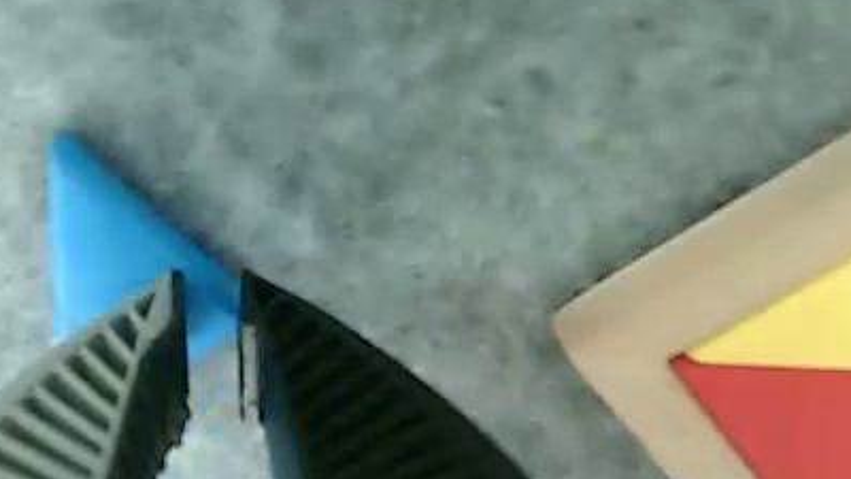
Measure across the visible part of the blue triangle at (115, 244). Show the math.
True size ≈ 2.2 cm
Opposite edges: (49, 232), (222, 265)
Apparent size = √((222 - 49)² + (265 - 232)²) = 176 px
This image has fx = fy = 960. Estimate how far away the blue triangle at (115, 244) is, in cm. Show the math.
Distance from the camera = focal length · true size / apparent size = 960 · 2.2 / 176 = 12.0 cm
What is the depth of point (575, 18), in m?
0.113
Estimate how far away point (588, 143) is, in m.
0.122
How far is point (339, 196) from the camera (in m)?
0.123
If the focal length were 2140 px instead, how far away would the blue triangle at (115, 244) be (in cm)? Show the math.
Distance from the camera = focal length · true size / apparent size = 2140 · 2.2 / 176 = 26.8 cm
